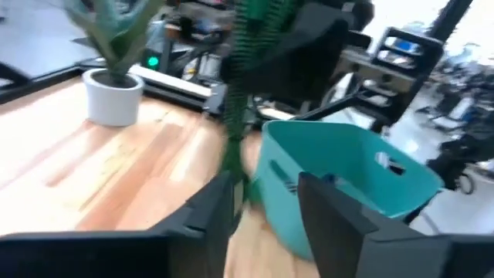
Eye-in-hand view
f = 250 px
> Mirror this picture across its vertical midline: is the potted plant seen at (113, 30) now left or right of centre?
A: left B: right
B: right
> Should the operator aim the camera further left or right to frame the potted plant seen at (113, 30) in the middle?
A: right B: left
B: left
